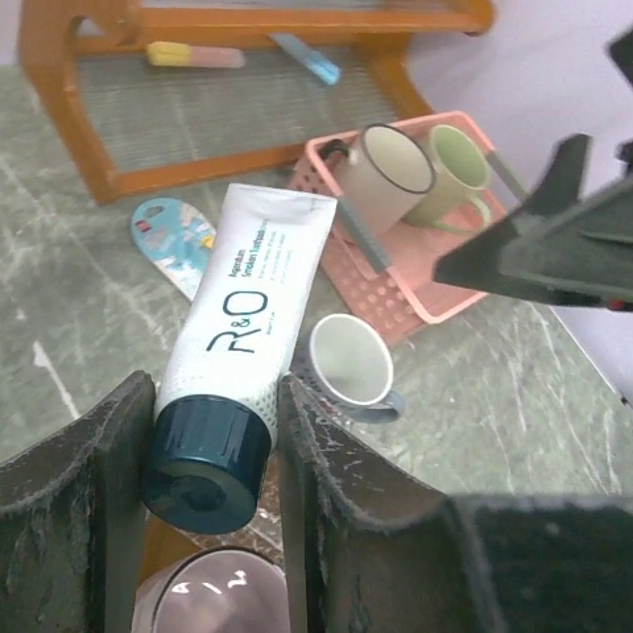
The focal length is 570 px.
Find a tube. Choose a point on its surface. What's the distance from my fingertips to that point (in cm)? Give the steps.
Where the fingertips would meet: pixel (216, 387), depth: about 14.9 cm
Tube: pixel (235, 343), depth: about 14.8 cm
Forward = object depth - fingertip depth = 14.8 - 14.9 = -0.1 cm
Right of the fingertips: about 0.5 cm
Down from the fingertips: about -1.1 cm
Total distance = sqrt(forward^2 + right^2 + down^2) = sqrt((-0.1)^2 + 0.5^2 + (-1.1)^2) = 1.2 cm
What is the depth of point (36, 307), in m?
0.44
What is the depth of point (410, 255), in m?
0.65
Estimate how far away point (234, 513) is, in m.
0.13
